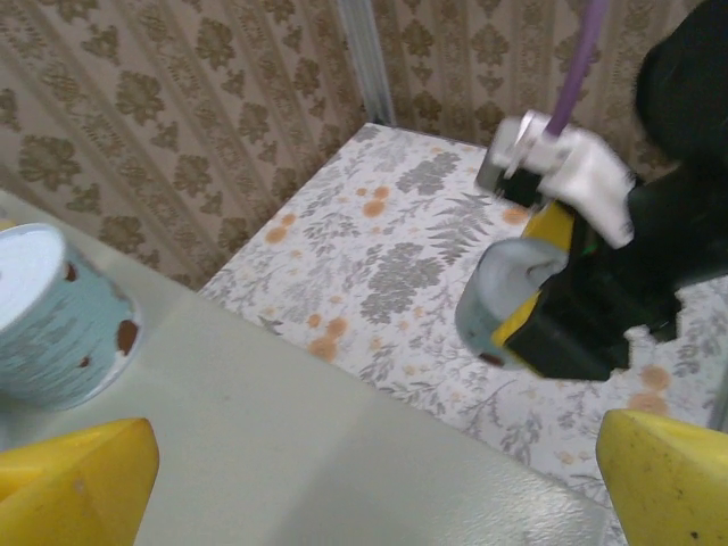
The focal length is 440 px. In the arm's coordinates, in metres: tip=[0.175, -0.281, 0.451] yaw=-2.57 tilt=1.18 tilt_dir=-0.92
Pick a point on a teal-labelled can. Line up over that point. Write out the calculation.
Teal-labelled can: pixel (69, 323)
Where the gripper would land: (428, 524)
Gap right in the picture ≈ -0.153 m
Gap up in the picture ≈ 0.082 m
Picture right, in the arm's axes = (cos(yaw), sin(yaw)) = (cos(-2.57), sin(-2.57)) = (-0.841, -0.541)
Picture up, in the arm's axes = (-sin(yaw), cos(yaw)) = (0.541, -0.841)
Move = gap right · picture right + gap up · picture up = -0.153 · (-0.841, -0.541) + 0.082 · (0.541, -0.841) = (0.173, 0.014) m
Target = tip + move = (0.175, -0.281) + (0.173, 0.014) = (0.348, -0.267) m
Distance to move = √(0.173² + 0.014²) = 0.174 m
Already lined up (within 0.02 m)? 0.174 ≥ 0.02, so no
